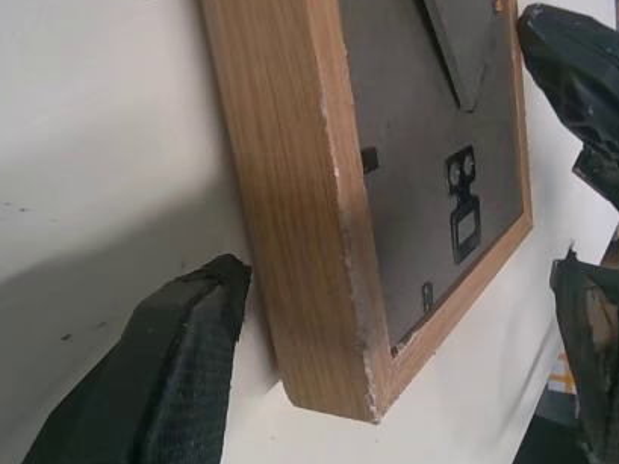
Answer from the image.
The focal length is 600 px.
1. I'd like to know which is nearer the camera: the spot at 536,50 or the spot at 52,242. Answer in a sentence.
Of the spot at 536,50 and the spot at 52,242, the shallower in depth is the spot at 52,242.
2. I'd like to know which is nearer the camera: the spot at 416,346 or the spot at 83,142. Answer in a sentence.
Of the spot at 416,346 and the spot at 83,142, the shallower in depth is the spot at 83,142.
3. What's the distance to the spot at 356,254 from the camera position? Answer in a sentence.
Relative to the camera, the spot at 356,254 sits at a depth of 105 millimeters.
4. Check: the spot at 55,71 nearer than 40 millimeters to camera?
no
5. How far off is the spot at 536,50 from the spot at 40,37? Answer in a sentence.
The vector from the spot at 40,37 to the spot at 536,50 has a length of 154 millimeters.
6. Give me the range from the camera to the spot at 40,37. Answer in a sentence.
Relative to the camera, the spot at 40,37 sits at a depth of 86 millimeters.
7. Distance, the spot at 52,242 to the spot at 356,254? Answer in a sentence.
The Euclidean distance from the spot at 52,242 to the spot at 356,254 measures 48 millimeters.
